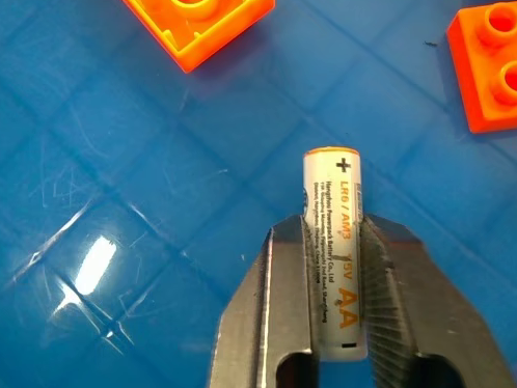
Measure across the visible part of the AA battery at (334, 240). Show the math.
Real size: about 4.8 cm
Endpoints: (331, 146), (338, 360)
Size in pixels = sqrt((338 - 331)^2 + (360 - 146)^2) = 214 px
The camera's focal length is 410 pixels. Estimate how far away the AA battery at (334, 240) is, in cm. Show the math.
Distance from the camera = focal length * real size / size in pixels = 410 * 4.8 / 214 = 9.2 cm
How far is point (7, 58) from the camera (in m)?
0.13
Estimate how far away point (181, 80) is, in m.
0.12
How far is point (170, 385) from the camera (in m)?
0.10
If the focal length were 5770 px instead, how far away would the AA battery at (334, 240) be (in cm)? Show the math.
Distance from the camera = focal length * real size / size in pixels = 5770 * 4.8 / 214 = 129.4 cm
